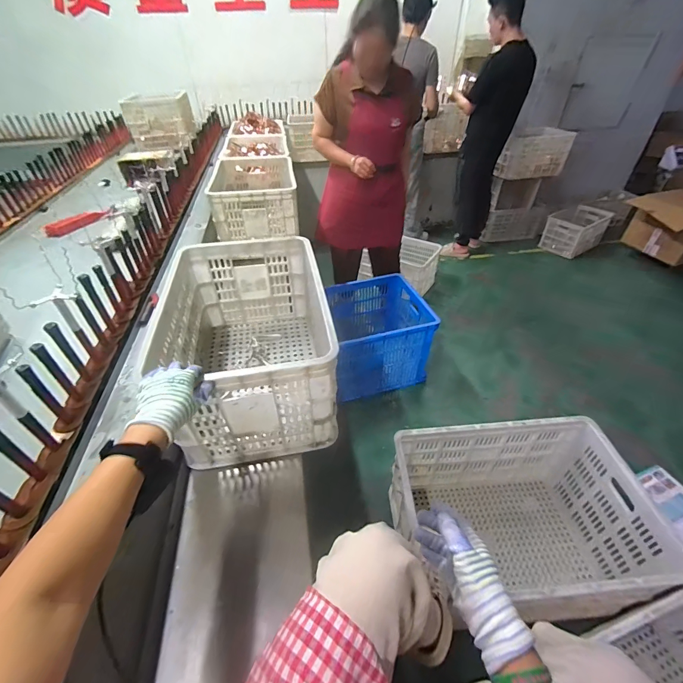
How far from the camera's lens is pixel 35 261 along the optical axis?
124.7cm

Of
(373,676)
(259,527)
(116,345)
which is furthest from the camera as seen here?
(116,345)

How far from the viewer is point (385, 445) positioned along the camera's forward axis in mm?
1599

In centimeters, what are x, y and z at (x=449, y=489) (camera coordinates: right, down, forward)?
(45.2, 61.7, 141.0)

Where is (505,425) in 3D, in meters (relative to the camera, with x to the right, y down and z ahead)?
(0.574, 0.293, 1.179)

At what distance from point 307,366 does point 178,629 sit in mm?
482

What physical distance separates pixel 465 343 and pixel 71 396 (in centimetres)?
234.6

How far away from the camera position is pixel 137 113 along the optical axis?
7.201ft

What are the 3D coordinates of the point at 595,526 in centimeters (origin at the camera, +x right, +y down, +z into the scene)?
(89.1, 64.9, 118.3)

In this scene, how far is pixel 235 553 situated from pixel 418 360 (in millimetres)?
1320

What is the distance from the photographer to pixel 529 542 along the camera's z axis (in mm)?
1323

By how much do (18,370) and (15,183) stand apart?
4.970ft

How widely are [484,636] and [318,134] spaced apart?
1837mm

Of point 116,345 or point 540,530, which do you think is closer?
point 116,345

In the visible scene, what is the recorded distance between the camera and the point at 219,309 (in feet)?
3.748

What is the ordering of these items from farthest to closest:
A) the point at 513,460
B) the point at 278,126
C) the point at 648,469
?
the point at 278,126, the point at 648,469, the point at 513,460

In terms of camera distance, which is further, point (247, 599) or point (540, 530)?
point (540, 530)

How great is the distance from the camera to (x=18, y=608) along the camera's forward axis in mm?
266

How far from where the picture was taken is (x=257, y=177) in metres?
1.821

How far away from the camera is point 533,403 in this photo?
180.4 centimetres

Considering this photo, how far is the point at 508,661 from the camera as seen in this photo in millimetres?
337

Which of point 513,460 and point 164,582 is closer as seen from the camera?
point 164,582

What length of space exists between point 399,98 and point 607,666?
1.813 m
